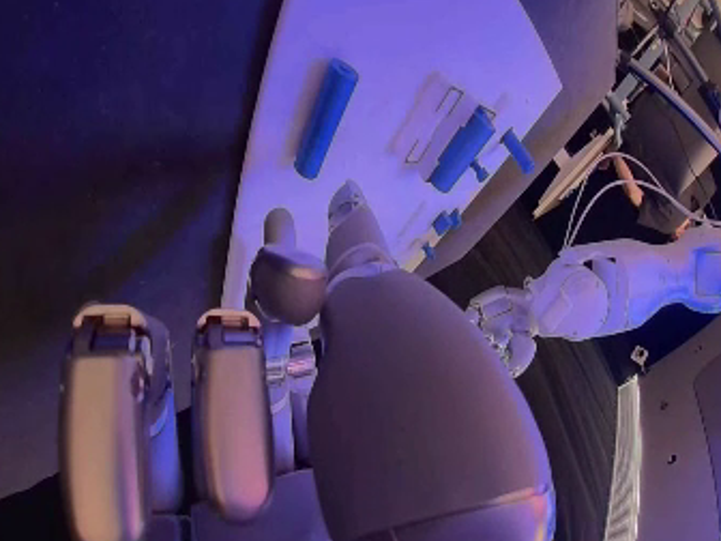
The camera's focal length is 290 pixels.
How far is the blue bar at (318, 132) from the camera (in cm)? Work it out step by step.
Real span ≈ 4.8 cm
Edge pixels: (302, 174), (346, 65)
Apparent span = sqrt((346 - 302)^2 + (174 - 65)^2) = 118 px
Distance from the camera = focal length * real span / apparent span = 290 * 4.8 / 118 = 11.8 cm
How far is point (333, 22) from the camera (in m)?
0.10
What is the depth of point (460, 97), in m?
0.16
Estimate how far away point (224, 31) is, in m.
0.08
